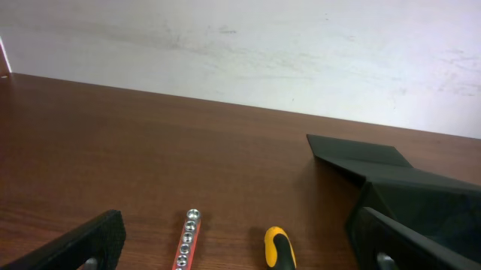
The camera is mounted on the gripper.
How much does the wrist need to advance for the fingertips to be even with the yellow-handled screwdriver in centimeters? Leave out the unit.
9.6
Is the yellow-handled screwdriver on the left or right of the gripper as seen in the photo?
right
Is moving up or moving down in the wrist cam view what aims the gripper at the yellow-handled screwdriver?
down
